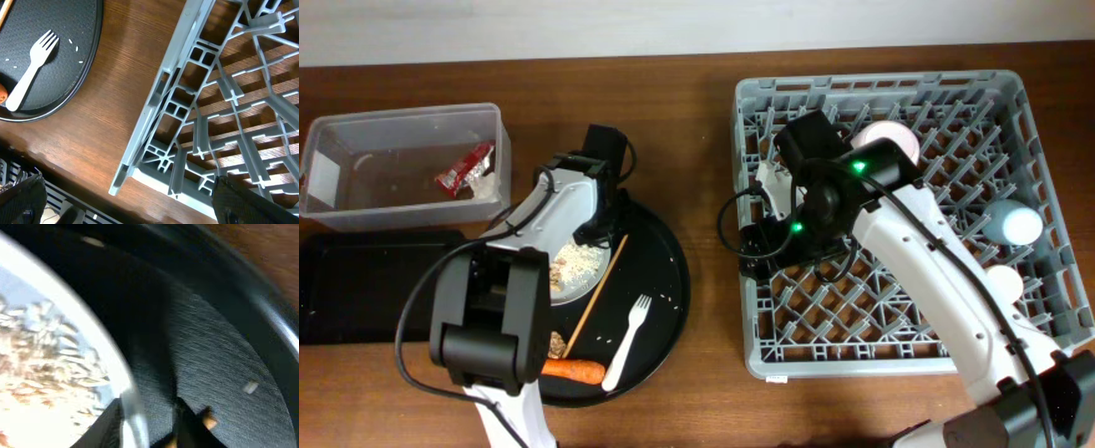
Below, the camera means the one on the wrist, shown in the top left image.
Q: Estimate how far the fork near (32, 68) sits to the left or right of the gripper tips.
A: 14.9 centimeters left, approximately.
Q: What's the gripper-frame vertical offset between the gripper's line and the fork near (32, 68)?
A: That's 0.5 centimeters up, gripper frame.
